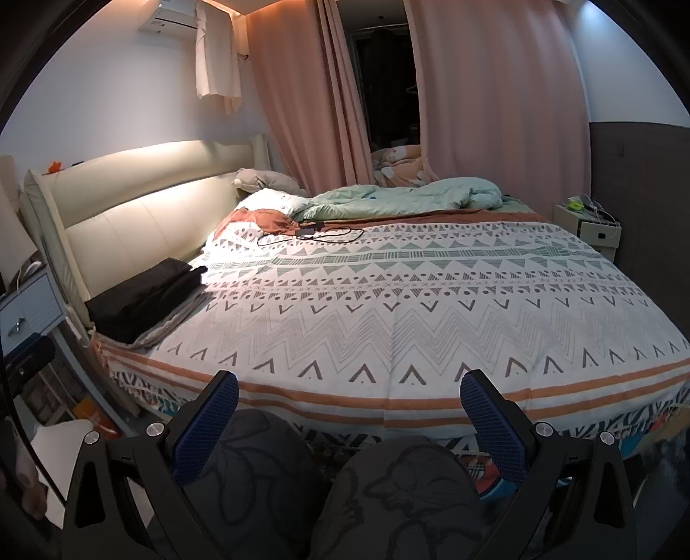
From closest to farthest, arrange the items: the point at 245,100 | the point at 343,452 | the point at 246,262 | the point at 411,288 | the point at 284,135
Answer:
the point at 343,452
the point at 411,288
the point at 246,262
the point at 245,100
the point at 284,135

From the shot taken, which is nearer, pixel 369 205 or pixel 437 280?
pixel 437 280

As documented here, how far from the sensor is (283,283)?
0.733 m

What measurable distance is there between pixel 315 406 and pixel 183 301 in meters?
0.501

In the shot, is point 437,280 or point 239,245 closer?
point 437,280

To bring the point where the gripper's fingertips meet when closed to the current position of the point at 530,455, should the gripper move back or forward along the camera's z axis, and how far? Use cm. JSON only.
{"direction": "back", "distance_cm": 7.0}

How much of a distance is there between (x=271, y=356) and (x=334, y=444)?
0.619 feet

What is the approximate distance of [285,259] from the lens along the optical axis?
91.1cm

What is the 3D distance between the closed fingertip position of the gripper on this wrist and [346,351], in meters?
0.309

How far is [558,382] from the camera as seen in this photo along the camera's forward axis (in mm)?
266

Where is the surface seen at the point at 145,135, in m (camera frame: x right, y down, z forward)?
(-0.885, -0.707, 0.744)

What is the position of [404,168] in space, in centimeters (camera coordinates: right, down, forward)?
(38.5, -86.7, 163.2)

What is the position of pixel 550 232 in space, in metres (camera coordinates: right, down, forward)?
(0.748, -0.235, 0.751)

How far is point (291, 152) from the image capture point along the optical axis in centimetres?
177.6

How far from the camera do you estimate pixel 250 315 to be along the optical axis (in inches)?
22.69

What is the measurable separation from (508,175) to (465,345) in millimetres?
1645

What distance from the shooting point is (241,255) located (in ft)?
3.440

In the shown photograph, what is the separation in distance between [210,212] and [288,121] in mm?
950

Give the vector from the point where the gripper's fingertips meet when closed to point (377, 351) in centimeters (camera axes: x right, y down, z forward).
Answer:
(4.8, 5.4, 29.4)

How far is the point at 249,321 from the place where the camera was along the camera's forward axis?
55.5cm

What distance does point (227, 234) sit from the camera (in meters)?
1.131

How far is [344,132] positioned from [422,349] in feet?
5.253

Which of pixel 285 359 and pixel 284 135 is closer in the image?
pixel 285 359

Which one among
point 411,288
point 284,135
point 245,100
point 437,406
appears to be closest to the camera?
point 437,406

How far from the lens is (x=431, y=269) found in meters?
0.674

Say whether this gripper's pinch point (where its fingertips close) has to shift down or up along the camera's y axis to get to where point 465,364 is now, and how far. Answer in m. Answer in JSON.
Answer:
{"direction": "down", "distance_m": 0.066}

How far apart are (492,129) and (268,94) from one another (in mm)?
1555
